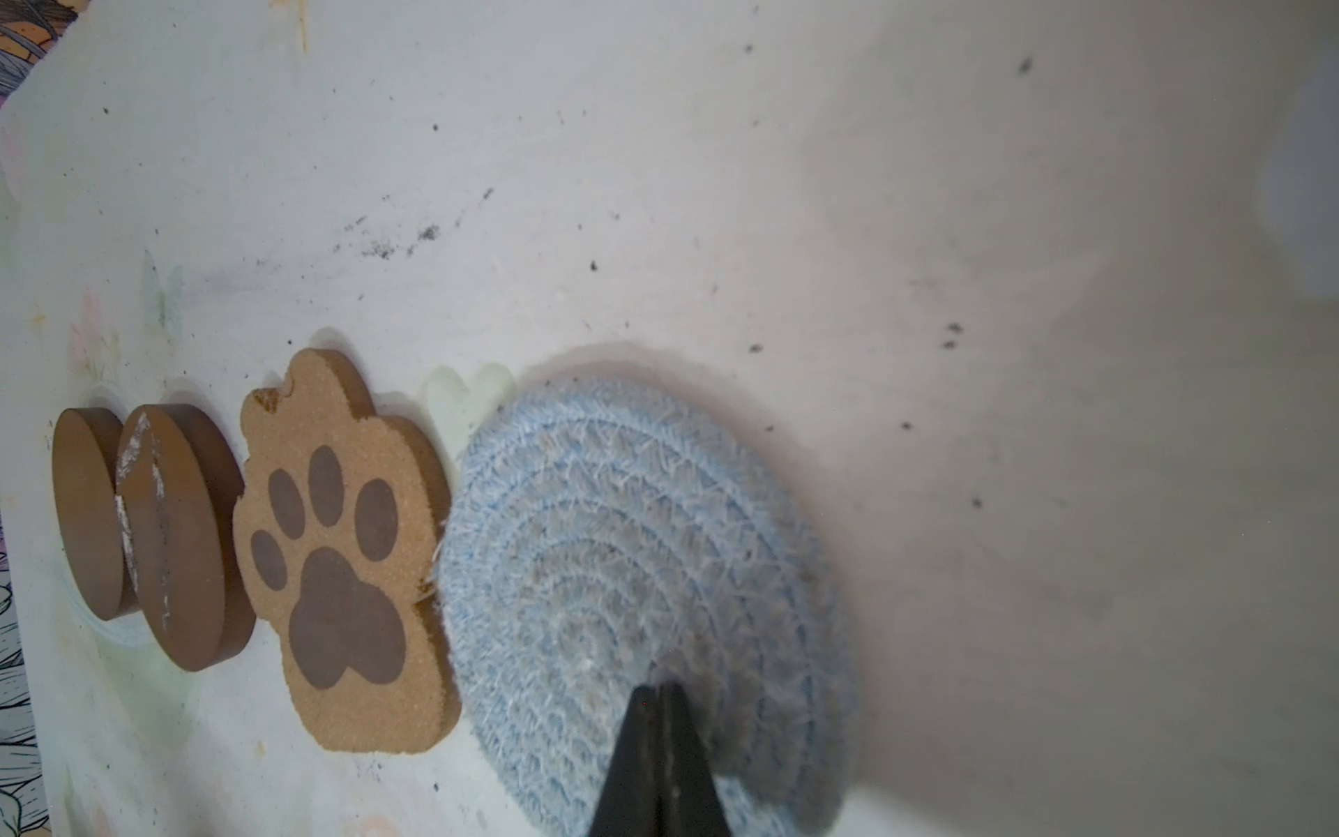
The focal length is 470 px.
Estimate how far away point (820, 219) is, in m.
0.079
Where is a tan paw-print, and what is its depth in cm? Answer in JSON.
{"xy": [341, 507], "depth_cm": 14.5}
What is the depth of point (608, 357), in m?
0.101
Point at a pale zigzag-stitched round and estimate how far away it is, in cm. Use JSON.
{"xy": [630, 556], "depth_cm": 9.7}
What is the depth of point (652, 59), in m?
0.091
